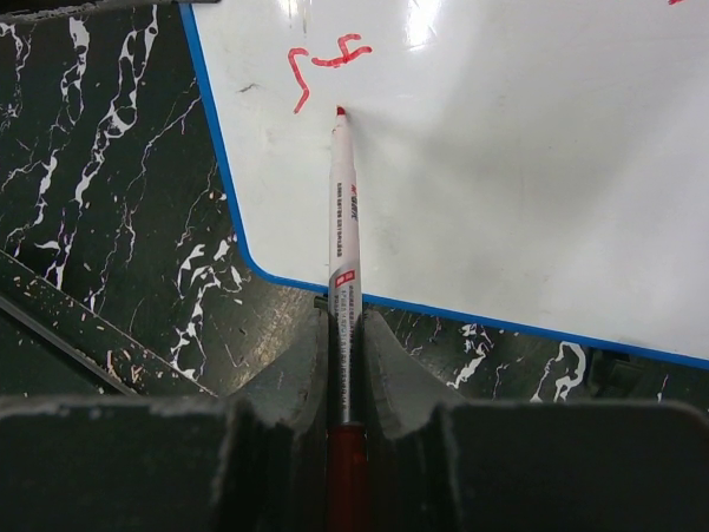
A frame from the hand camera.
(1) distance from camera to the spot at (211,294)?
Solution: Roughly 307 millimetres.
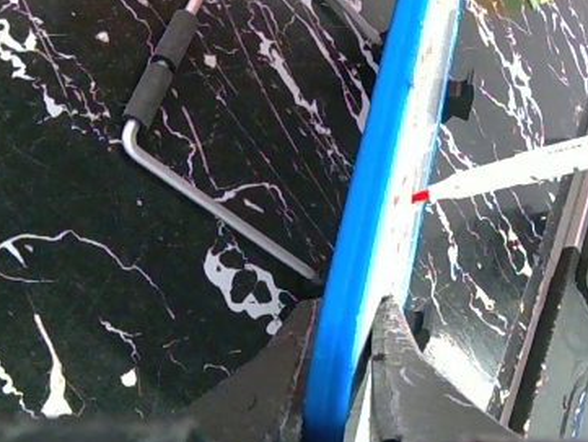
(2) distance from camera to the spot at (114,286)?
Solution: Roughly 228 millimetres.
